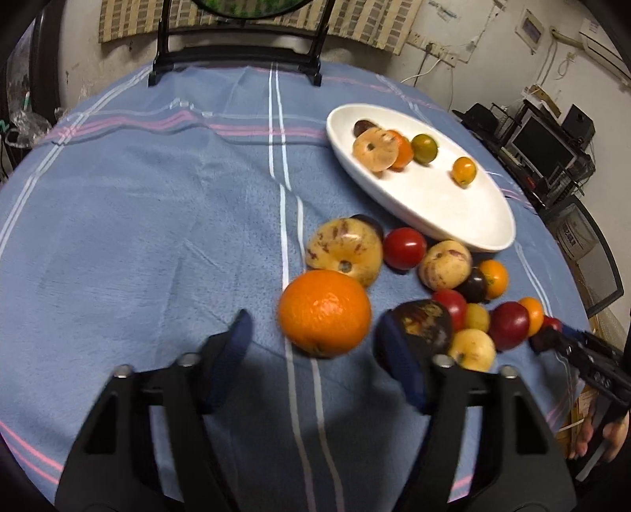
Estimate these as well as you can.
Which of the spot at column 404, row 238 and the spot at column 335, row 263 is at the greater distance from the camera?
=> The spot at column 404, row 238.
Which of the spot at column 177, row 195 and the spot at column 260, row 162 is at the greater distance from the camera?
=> The spot at column 260, row 162.
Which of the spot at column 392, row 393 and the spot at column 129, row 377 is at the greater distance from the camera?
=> The spot at column 392, row 393.
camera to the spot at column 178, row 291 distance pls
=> Maybe 122 mm.
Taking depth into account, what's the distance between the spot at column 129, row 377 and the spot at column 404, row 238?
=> approx 170 mm
